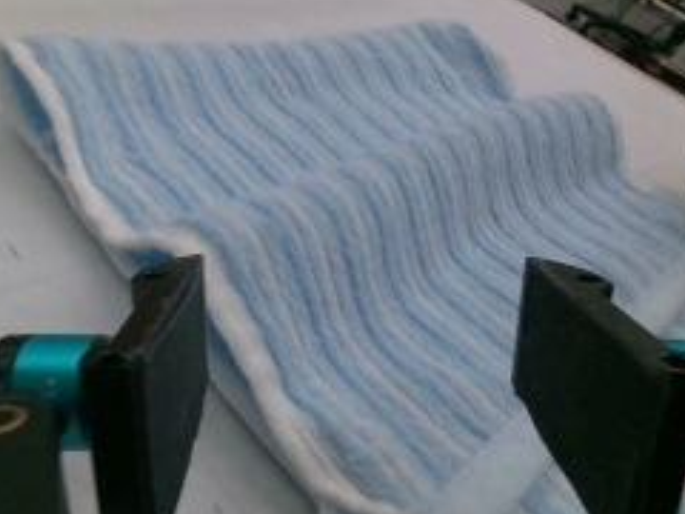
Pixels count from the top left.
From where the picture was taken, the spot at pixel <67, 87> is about 190 millimetres away.
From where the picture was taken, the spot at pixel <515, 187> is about 260 millimetres away.
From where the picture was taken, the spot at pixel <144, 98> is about 214 millimetres away.
